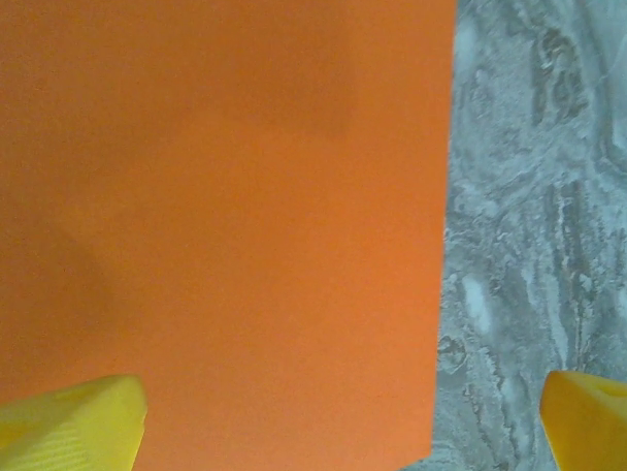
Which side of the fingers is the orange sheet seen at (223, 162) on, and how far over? It comes to 1.3 inches left.
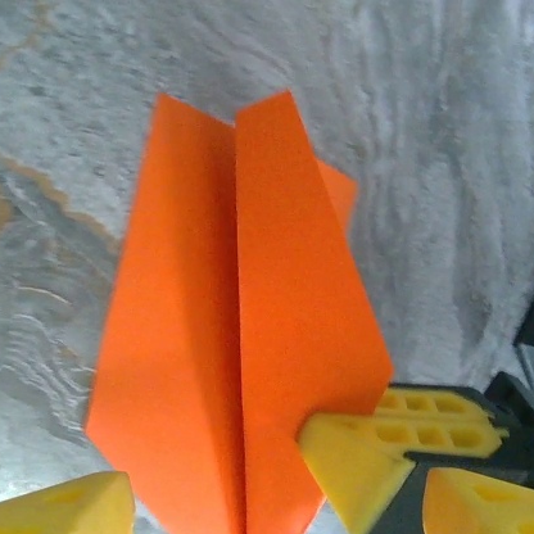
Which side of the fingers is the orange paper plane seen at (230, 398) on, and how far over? It comes to 0.6 inches left.
